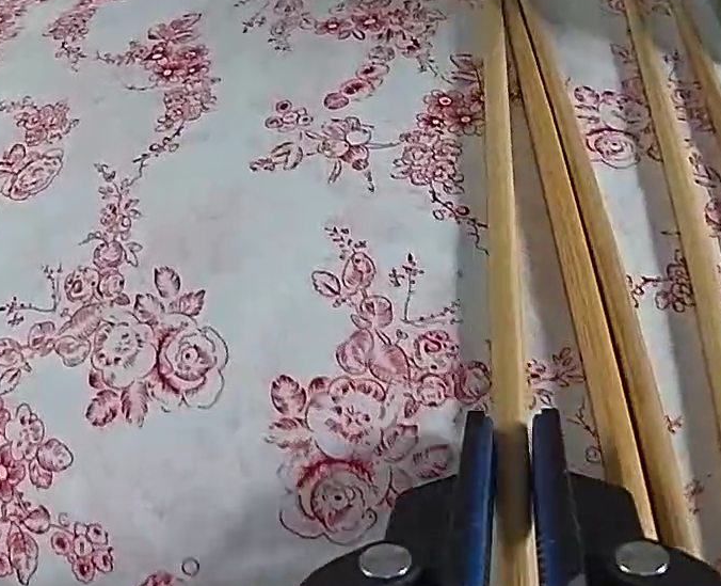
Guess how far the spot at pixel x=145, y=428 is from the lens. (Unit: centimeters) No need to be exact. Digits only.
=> 13
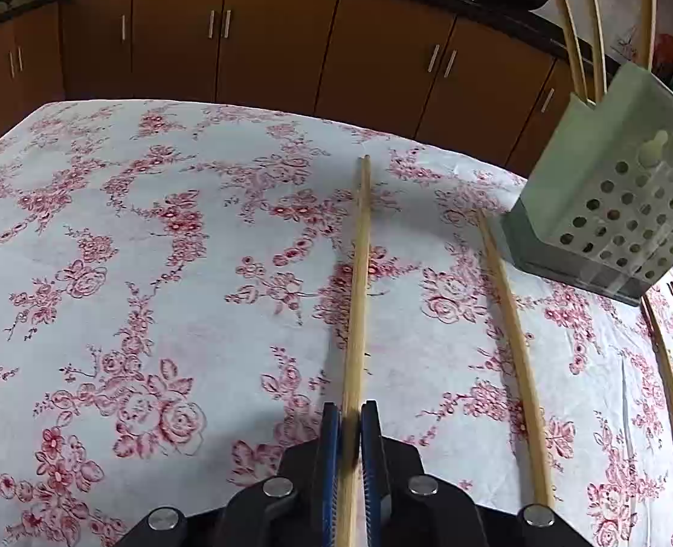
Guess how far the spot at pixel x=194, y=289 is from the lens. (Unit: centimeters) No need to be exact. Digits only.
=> 15
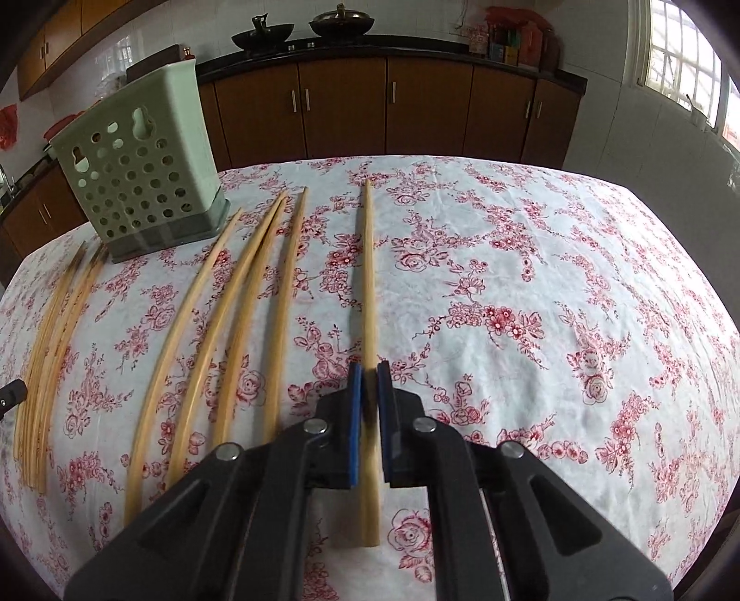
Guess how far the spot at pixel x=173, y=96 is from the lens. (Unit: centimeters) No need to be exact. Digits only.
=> 11
